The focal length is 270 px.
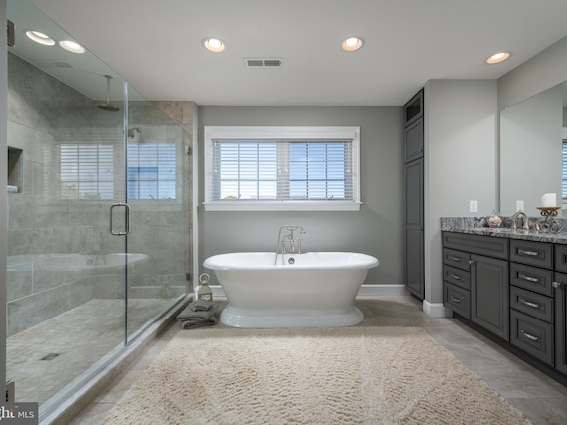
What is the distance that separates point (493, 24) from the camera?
1.91 metres

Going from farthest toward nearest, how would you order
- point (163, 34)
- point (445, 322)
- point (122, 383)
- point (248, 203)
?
point (248, 203) → point (445, 322) → point (163, 34) → point (122, 383)

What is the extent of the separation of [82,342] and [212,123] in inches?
103

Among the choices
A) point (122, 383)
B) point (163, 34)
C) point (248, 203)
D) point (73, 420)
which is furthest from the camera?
point (248, 203)

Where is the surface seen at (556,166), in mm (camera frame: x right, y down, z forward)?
(2230, -375, 2154)

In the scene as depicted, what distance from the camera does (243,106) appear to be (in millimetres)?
3437

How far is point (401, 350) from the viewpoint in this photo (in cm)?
203

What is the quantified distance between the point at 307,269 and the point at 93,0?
2.42m

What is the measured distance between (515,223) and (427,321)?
122cm

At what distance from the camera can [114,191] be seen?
223cm

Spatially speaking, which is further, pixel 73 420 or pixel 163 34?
pixel 163 34

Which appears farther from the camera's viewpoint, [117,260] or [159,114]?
[159,114]

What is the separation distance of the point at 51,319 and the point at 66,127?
5.02 feet

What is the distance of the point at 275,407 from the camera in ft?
4.77

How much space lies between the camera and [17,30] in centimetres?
126

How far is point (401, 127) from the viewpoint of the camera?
135 inches

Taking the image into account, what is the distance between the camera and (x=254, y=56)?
233 cm

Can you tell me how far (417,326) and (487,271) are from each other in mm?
784

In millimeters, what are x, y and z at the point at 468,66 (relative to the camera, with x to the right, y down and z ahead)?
(1722, -1360, 2464)

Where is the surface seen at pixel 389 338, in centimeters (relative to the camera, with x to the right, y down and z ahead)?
(88, 105, 222)

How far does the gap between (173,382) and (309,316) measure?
1.25 m

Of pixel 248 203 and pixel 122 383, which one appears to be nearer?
pixel 122 383

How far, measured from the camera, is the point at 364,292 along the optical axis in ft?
11.2
